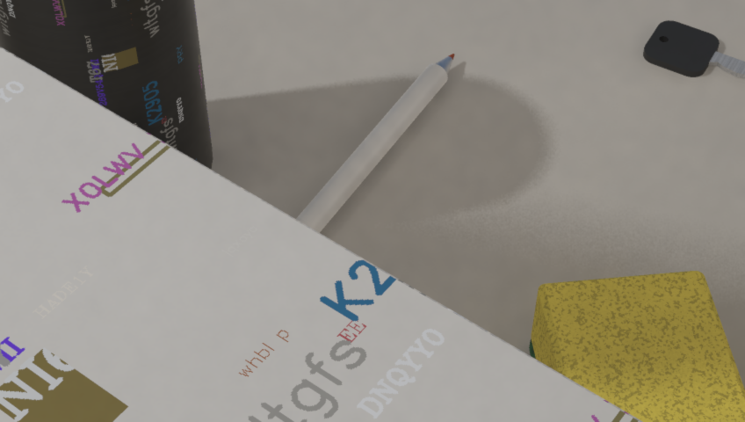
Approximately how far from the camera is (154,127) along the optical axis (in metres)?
0.47

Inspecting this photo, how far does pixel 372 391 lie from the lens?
21.3 centimetres

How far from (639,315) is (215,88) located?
0.703ft

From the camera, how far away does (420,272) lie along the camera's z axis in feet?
1.64

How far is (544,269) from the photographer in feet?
1.64

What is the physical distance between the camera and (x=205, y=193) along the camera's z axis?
0.790 feet

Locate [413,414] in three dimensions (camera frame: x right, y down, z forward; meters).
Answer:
(0.006, 0.032, 0.210)

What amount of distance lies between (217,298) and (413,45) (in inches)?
14.60

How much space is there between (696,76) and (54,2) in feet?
0.91

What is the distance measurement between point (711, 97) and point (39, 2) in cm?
28.3

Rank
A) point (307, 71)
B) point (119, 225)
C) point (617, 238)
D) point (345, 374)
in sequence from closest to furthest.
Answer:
point (345, 374), point (119, 225), point (617, 238), point (307, 71)

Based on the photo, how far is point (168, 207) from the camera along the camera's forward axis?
23.9 centimetres

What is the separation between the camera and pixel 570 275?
1.636ft

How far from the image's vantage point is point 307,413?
0.690ft

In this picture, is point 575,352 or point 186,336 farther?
point 575,352

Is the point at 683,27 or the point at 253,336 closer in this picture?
the point at 253,336

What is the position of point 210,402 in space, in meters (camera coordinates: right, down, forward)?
(-0.025, 0.030, 0.211)

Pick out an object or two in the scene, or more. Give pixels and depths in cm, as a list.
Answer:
- key (688, 51): 57.7 cm
